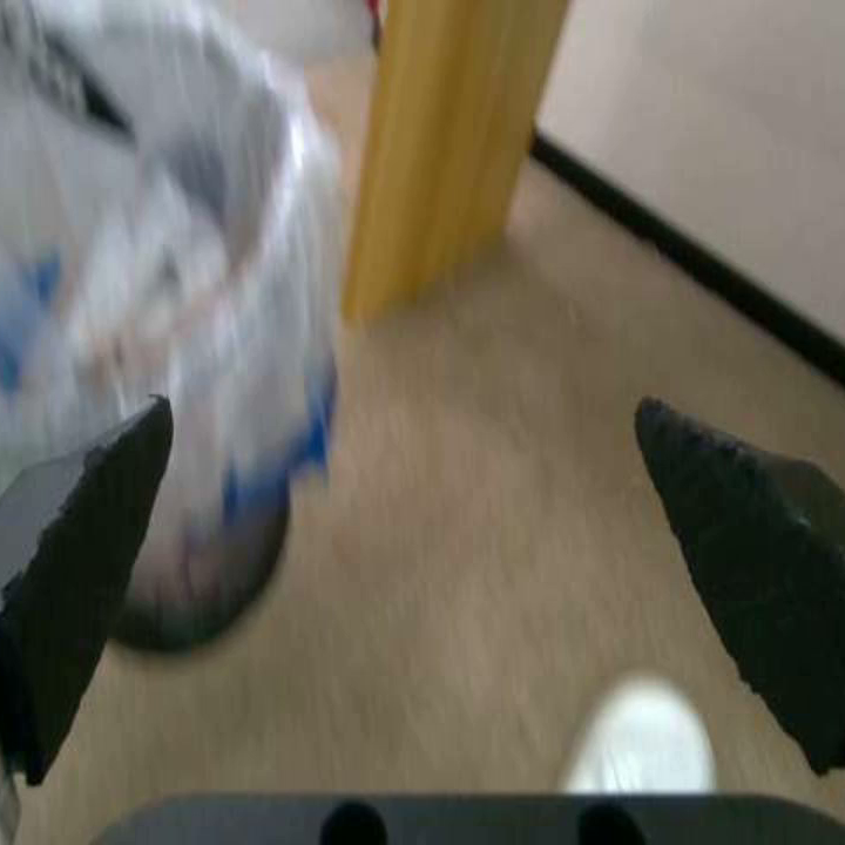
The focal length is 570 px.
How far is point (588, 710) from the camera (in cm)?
53.3
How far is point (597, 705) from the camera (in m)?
0.54
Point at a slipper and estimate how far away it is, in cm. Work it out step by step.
Pixel: (642, 741)
Endpoints: (580, 734), (708, 734)
Size in pixels = 708 - 580 = 128 px
True size: about 11.4 cm
Distance = focal length * true size / size in pixels = 570 * 11.4 / 128 = 50.8 cm
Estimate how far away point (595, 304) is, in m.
0.91
